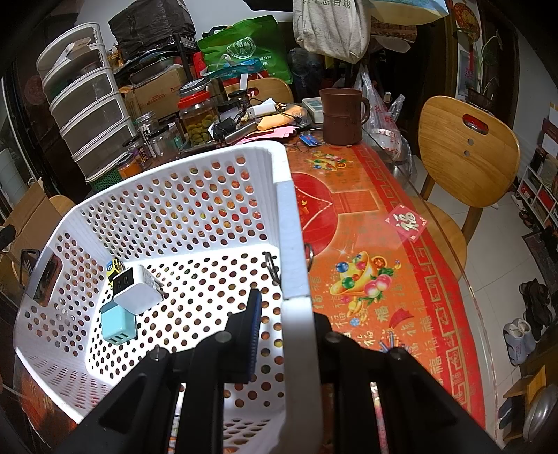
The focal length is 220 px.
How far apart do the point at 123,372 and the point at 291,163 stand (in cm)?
41.2

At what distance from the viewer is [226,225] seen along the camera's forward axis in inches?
8.98

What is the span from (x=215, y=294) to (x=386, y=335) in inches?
6.85

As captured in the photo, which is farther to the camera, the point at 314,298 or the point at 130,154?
the point at 130,154

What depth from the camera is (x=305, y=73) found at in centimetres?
78.5

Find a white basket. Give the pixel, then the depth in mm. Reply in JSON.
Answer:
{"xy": [291, 244], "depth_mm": 87}

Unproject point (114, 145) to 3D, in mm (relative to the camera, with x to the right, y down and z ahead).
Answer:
(-490, -286, 465)

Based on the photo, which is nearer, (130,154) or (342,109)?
(342,109)

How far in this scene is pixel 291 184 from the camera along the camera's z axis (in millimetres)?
116

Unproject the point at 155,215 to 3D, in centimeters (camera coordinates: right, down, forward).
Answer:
(-13.6, -2.8, 21.3)

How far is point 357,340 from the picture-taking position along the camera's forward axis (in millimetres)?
168

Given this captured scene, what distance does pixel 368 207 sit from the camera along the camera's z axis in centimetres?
27.4

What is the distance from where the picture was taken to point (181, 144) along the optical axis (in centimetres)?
49.8

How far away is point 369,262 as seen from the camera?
0.219m

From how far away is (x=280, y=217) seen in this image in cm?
9.9

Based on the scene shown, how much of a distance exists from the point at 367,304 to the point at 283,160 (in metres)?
0.153

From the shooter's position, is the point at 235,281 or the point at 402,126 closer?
the point at 235,281

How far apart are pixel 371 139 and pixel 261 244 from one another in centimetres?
37.0
